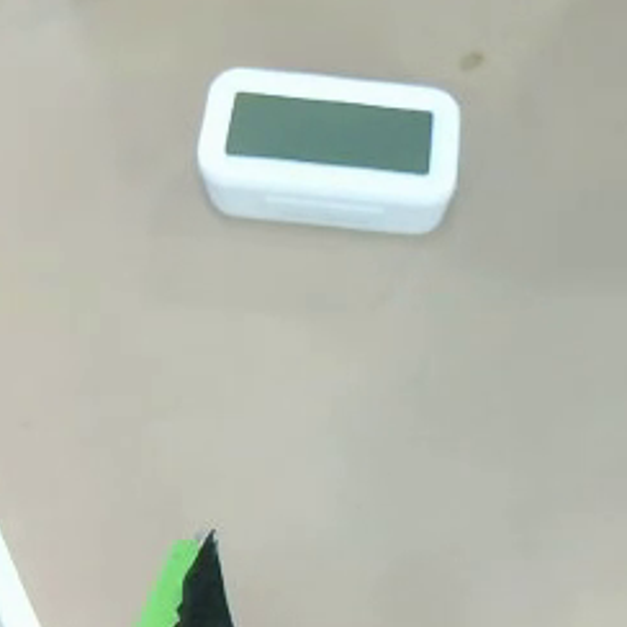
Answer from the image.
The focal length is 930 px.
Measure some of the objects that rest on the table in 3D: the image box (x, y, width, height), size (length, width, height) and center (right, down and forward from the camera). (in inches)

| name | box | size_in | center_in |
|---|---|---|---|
| white digital clock | [198, 67, 262, 167] | [5.3, 3.0, 1.8] | [0.3, -3.3, 19.9] |

